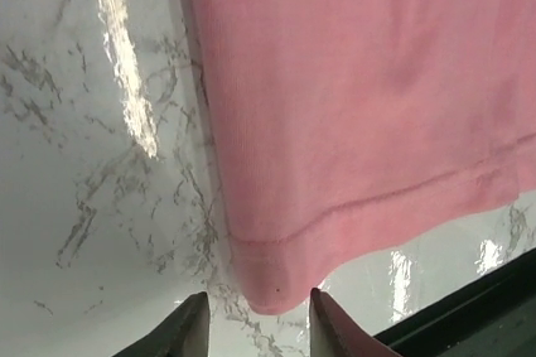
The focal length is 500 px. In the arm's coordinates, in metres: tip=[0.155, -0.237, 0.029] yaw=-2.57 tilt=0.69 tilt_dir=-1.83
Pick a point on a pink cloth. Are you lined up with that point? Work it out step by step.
Pink cloth: at (401, 82)
Where the gripper would land if it went straight down: (239, 288)
Error right in the picture ≈ 0.065 m
Error up in the picture ≈ 0.059 m
Picture right, in the arm's axes = (cos(yaw), sin(yaw)) = (cos(-2.57), sin(-2.57)) = (-0.841, -0.541)
Picture up, in the arm's axes = (-sin(yaw), cos(yaw)) = (0.541, -0.841)
Move = error right × picture right + error up × picture up = 0.065 × (-0.841, -0.541) + 0.059 × (0.541, -0.841) = (-0.023, -0.085) m
New position = tip + move = (0.155, -0.237) + (-0.023, -0.085) = (0.132, -0.322) m
Length of the move = √((-0.023)² + (-0.085)²) = 0.088 m
Lined up (within 0.02 m)? 0.088 ≥ 0.02, so no
